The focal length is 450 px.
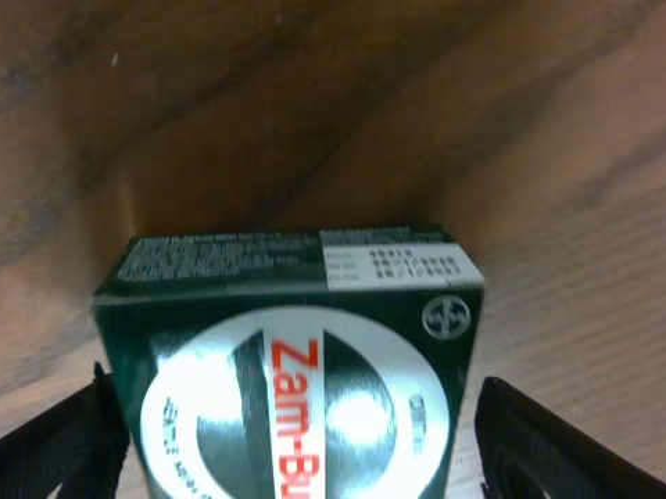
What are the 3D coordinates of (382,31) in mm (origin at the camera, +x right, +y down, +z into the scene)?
(8, -37, 77)

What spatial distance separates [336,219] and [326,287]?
0.024 metres

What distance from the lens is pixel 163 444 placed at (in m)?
0.078

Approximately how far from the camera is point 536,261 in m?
0.099

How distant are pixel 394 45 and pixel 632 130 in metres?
0.049

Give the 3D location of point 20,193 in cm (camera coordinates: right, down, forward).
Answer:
(-6.1, -1.1, 8.3)

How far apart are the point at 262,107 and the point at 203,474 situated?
6.8 centimetres

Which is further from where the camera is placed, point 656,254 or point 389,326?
point 656,254

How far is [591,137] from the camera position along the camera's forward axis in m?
0.088

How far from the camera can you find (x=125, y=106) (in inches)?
3.07

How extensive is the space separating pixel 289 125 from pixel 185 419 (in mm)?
55

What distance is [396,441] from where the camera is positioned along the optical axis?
0.269 ft

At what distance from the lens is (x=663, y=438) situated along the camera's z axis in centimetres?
12.7

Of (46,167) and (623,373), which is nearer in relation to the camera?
(46,167)

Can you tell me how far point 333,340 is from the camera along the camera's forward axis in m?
0.073

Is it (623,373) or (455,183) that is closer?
(455,183)

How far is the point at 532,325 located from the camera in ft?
0.350

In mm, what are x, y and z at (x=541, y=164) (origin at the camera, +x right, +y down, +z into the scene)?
(40, -17, 90)

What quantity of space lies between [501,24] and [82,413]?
0.099 metres

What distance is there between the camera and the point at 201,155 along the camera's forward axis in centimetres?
8.3

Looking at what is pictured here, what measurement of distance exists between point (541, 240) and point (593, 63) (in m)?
0.035
